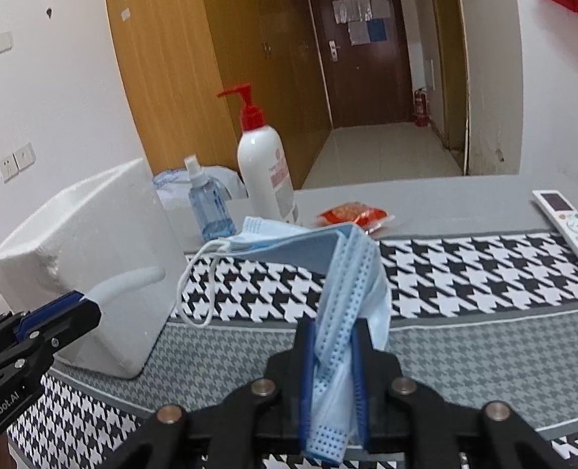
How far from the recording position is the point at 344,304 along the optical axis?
109mm

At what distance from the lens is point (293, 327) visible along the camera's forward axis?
0.896 ft

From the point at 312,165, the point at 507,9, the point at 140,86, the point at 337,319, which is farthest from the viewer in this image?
the point at 312,165

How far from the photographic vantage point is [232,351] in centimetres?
26.6

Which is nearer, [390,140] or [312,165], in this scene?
[312,165]

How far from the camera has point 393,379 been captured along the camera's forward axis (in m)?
0.076

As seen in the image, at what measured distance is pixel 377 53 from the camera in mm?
3068

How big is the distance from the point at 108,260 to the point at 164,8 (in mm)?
1463

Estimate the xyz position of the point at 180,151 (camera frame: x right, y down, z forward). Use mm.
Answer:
(-579, -439, 1529)

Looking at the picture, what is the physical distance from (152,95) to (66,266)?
1492mm

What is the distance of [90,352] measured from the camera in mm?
242

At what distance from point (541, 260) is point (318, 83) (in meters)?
3.372

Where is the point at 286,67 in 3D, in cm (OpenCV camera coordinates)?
(-5.2, -129.9, 216.0)

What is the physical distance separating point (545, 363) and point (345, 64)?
3778mm

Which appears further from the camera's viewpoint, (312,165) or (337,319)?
(312,165)

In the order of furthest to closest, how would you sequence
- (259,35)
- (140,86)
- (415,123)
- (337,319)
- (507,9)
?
(415,123) → (259,35) → (140,86) → (507,9) → (337,319)

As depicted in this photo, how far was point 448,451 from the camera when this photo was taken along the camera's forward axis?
0.045m

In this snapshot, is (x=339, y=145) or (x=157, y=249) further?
(x=339, y=145)

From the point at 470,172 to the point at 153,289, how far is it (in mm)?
2096

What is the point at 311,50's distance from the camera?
2.918 m

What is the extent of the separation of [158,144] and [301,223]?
1.427m

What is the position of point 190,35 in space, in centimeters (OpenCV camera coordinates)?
(-48.8, -91.5, 116.2)

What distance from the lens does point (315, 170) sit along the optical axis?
2.638m
